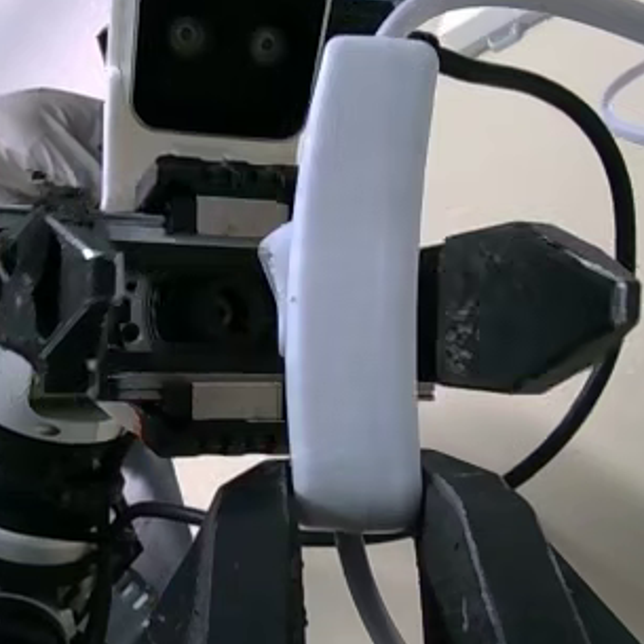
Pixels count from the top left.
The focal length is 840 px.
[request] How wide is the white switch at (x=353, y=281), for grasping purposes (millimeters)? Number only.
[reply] 14
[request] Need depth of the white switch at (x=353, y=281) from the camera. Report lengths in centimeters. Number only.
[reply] 8.7
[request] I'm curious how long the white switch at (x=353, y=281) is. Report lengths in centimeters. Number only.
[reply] 5.3
